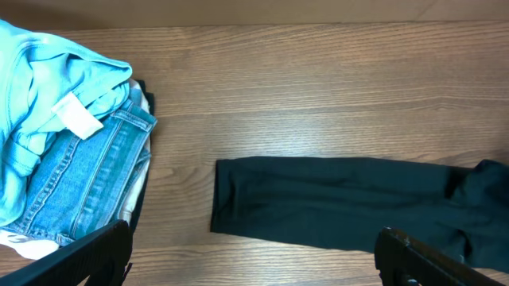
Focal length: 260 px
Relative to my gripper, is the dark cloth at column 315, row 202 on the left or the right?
Easy: right.
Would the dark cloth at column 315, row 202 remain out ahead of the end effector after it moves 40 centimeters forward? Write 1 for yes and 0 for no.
0
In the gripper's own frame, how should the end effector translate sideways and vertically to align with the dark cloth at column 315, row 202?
You'd move 10.0 centimeters right and 20.4 centimeters down.
